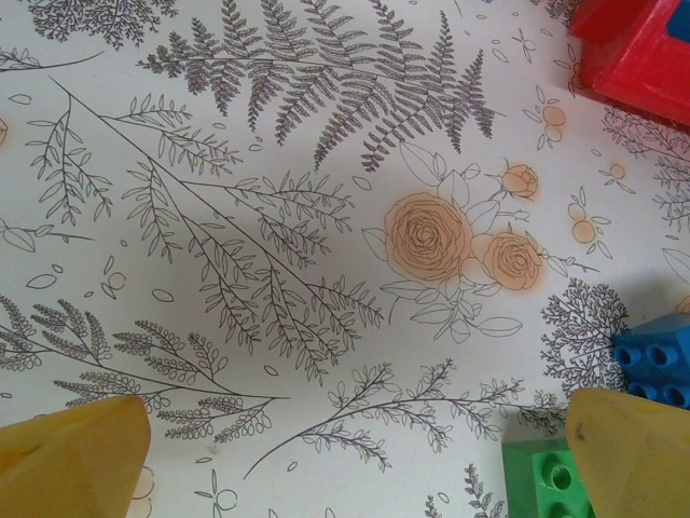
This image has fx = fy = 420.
(1) Which way, left or right, should the robot turn its wrist to bring the green brick located at column 544, row 486 to the middle of the picture?
a: left
b: right
Solution: b
(2) If the arm reached for the image centre instead of the blue lego located at column 652, row 353, which way would it need to shift to reach the blue lego located at column 652, row 353, right or left?
a: left
b: right
Solution: b
(3) A curtain drawn across the picture starting from the right side would cover which first, the blue lego located at column 652, row 353 or the green brick located at column 544, row 486?
a: the blue lego
b: the green brick
Solution: a
